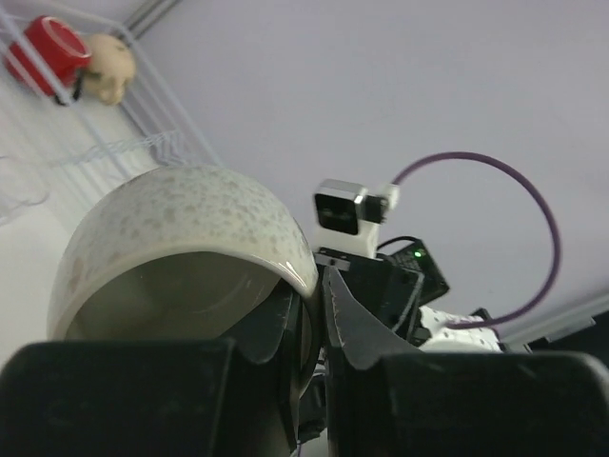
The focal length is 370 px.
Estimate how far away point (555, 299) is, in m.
0.810
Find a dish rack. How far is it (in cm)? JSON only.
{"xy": [68, 154], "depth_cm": 59.6}
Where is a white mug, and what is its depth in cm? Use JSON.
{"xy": [183, 249], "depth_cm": 9.8}
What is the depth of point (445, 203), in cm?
78.8
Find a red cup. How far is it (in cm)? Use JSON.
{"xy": [58, 43], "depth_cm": 54.3}
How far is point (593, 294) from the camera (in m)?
0.793
